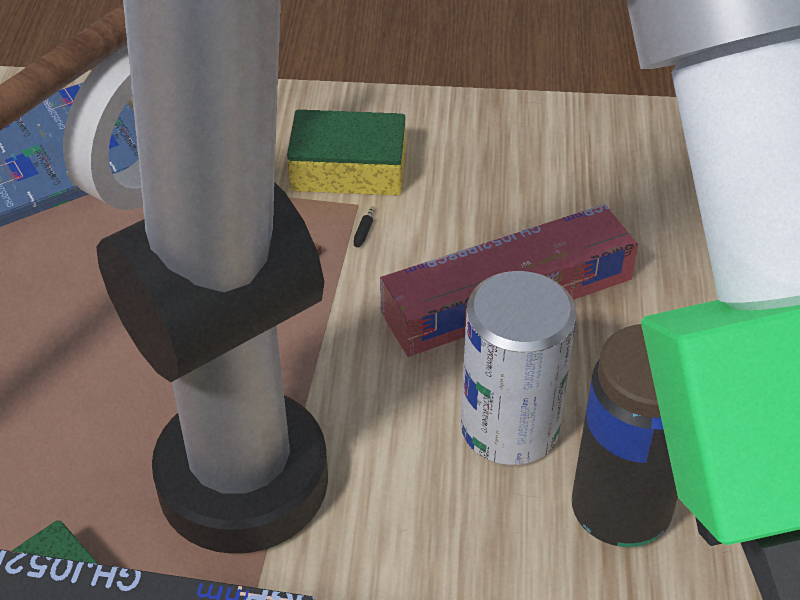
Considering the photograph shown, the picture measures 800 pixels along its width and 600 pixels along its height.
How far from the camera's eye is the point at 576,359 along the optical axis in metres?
0.903

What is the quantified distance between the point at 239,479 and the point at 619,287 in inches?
13.19

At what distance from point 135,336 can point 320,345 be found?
23.2 centimetres

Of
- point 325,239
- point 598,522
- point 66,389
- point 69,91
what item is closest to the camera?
point 598,522

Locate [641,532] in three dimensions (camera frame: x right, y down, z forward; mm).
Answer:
(147, 141, 781)

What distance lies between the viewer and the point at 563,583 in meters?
0.782

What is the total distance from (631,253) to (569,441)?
159mm

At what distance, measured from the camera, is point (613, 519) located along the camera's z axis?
774 millimetres

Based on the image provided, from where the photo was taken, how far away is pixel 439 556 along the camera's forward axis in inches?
31.28

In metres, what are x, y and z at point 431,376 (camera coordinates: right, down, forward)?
(0.022, 0.053, 0.892)

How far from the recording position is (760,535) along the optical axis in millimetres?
349

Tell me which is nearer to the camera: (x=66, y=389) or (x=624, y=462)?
(x=624, y=462)

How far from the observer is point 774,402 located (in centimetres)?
34.6

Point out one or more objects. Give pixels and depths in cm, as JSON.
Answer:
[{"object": "box", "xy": [546, 249], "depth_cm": 92.3}, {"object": "can", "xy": [516, 366], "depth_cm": 76.3}]

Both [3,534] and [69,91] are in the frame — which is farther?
[69,91]

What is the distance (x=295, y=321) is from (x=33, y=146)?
0.285 metres

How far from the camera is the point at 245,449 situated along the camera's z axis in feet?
2.470

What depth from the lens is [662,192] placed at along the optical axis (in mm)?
1020
